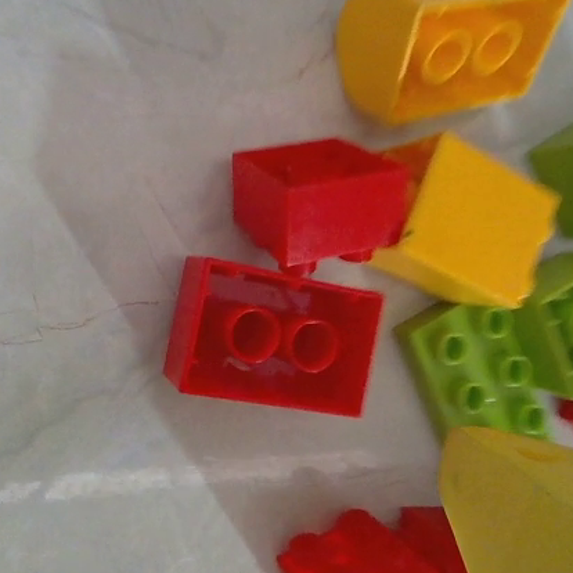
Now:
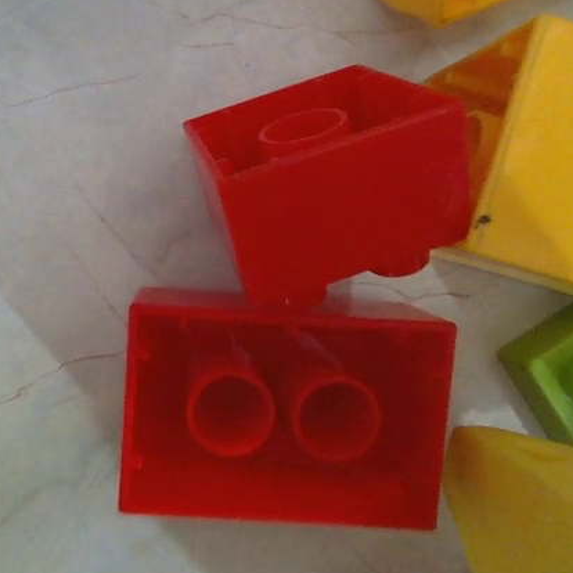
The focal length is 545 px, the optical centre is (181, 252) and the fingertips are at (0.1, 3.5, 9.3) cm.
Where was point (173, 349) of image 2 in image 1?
[216, 294]
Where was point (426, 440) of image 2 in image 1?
[361, 363]
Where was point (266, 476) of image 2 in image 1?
[262, 383]
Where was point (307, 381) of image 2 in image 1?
[299, 320]
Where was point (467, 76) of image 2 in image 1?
[397, 157]
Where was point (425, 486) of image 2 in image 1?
[358, 389]
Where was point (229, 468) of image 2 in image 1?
[239, 376]
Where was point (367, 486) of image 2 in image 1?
[322, 392]
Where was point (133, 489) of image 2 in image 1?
[191, 377]
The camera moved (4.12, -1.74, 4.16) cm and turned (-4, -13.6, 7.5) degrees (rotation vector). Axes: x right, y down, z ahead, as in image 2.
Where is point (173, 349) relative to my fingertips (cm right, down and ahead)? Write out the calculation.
Match in image 1: (216, 294)
Lens distortion: small
Without the rotation = (216, 294) rotated by (4, 13.6, -7.5) degrees = (353, 243)
Disparity in x = 353 - 173 = 180 px
Pixels from centre = 353 - 181 = 172 px
Depth = (focal length * move right - pixels from centre * move ahead) / disparity = (545 * 4.12 - 172 * 4.16) / 180 = (2245.4 - 715.52) / 180 = 1529.88 / 180 = 8.5 cm
Right of the camera = (x - centre x) * depth / focal length = (173 - 181) * 8.5 / 545 = -0.1 cm
Down from the camera = (y - centre y) * depth / focal length = (349 - 252) * 8.5 / 545 = 1.5 cm
Offset = (right, down, depth) - fingertips = (-0.1, 1.5, 8.5) - (0.1, 3.5, 9.3) = (-0.2, -2.0, -0.8) cm
Would the fingertips close on that exact spot? no
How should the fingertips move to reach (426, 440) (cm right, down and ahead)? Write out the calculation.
Match in image 1: (361, 363)
Lens distortion: small
Without the rotation = (361, 363) rotated by (4, 13.6, -7.5) degrees = (529, 299)
Disparity in y = 299 - 440 = -141 px
Pixels from centre = 299 - 252 = 47 px
Depth = (focal length * move down - pixels from centre * move ahead) / disparity = (545 * (-1.74) - 47 * 4.16) / (-141) = (-948.3 - 195.52) / (-141) = -1143.82 / (-141) = 8.1 cm
Right of the camera = (x - centre x) * depth / focal length = (426 - 181) * 8.1 / 545 = 3.6 cm
Down from the camera = (y - centre y) * depth / focal length = (440 - 252) * 8.1 / 545 = 2.8 cm
Offset = (right, down, depth) - fingertips = (3.6, 2.8, 8.1) - (0.1, 3.5, 9.3) = (3.5, -0.7, -1.2) cm
Would the fingertips close on that exact spot? maybe
